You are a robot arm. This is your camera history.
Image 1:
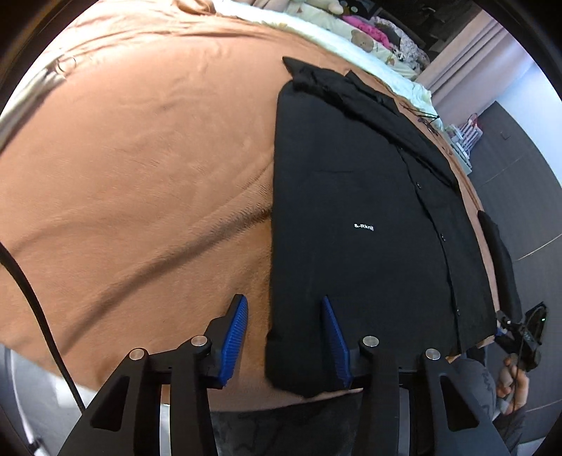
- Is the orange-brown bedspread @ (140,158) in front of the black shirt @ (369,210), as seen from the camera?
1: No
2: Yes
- 2
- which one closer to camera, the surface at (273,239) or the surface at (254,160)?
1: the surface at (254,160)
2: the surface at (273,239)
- 2
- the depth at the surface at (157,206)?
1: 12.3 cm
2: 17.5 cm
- 1
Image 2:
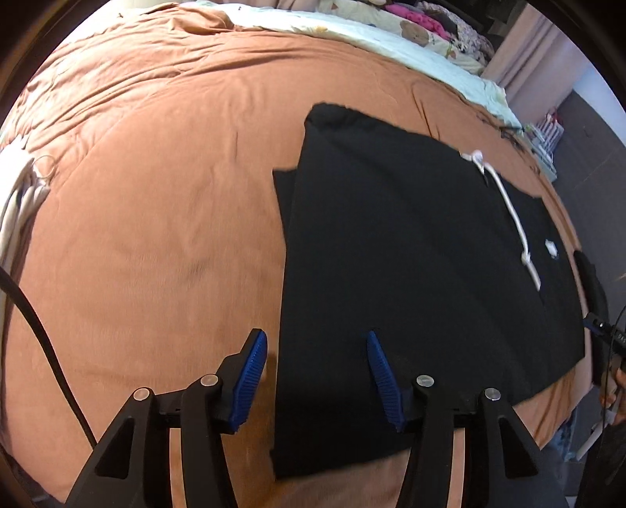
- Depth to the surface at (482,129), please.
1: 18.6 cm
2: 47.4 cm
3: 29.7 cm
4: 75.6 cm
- 2
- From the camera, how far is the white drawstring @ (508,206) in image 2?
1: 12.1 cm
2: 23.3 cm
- 2
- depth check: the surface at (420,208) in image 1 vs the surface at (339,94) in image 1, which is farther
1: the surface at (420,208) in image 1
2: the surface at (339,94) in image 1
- 2
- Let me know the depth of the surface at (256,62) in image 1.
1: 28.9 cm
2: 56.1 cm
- 1
